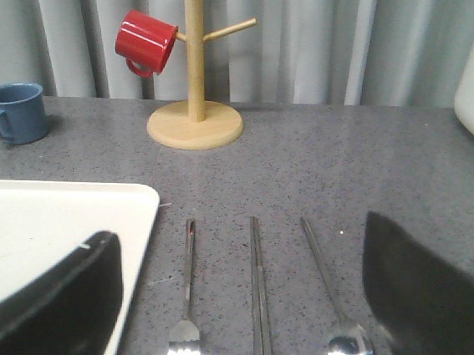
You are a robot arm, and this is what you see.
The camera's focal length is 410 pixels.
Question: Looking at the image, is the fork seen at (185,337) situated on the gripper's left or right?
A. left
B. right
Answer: A

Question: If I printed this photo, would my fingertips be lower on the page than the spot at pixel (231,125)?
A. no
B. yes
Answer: B

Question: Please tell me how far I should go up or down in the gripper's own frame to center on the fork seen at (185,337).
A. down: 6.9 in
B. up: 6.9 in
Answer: A

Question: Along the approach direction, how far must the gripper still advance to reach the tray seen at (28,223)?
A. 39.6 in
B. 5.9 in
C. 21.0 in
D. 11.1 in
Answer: D

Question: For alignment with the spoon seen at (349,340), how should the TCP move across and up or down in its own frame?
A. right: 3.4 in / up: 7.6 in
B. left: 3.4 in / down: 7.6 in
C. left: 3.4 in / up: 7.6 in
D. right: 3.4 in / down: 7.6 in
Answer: D

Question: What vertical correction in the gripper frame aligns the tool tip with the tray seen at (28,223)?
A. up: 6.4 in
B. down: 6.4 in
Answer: B

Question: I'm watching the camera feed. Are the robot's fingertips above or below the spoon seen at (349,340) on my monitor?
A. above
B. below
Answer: A

